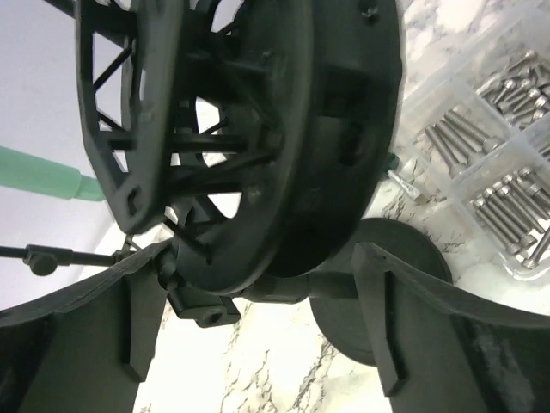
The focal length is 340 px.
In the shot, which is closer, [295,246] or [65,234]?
[295,246]

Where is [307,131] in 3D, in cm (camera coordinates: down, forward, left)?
(-1.7, 7.6, -0.7)

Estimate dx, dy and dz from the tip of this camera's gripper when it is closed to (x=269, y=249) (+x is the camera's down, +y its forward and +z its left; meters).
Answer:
(-0.009, -0.064, -0.004)

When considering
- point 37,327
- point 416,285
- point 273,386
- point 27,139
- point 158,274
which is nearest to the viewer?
point 37,327

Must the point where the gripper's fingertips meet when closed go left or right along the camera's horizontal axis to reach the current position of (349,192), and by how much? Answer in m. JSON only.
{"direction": "right", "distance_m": 0.025}

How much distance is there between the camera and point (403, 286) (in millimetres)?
97

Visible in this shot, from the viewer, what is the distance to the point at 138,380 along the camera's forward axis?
0.11 metres

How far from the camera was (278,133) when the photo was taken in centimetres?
8.0

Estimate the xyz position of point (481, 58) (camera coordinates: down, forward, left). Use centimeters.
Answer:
(-11.1, 24.7, -15.2)

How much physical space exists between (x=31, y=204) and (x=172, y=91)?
0.53 metres

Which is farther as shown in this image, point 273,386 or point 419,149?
point 273,386

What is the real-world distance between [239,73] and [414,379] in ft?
0.30

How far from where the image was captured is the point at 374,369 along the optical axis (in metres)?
0.25

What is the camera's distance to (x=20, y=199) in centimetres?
47.4

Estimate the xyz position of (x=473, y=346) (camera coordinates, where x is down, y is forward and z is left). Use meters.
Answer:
(0.026, 0.062, -0.037)

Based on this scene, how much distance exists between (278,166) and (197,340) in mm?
347

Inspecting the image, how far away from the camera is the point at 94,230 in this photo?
1.869 feet

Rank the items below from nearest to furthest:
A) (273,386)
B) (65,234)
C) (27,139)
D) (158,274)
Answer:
(158,274) → (273,386) → (27,139) → (65,234)

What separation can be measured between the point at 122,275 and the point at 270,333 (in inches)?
9.33

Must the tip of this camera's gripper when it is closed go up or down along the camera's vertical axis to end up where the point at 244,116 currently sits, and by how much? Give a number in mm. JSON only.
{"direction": "up", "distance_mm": 43}

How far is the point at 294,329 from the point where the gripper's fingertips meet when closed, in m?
0.18

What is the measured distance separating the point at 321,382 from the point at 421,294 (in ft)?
0.73

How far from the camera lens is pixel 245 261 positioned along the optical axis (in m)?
0.09

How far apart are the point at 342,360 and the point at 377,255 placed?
176 mm

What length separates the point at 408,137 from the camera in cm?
26.9

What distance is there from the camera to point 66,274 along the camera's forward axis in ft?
1.96
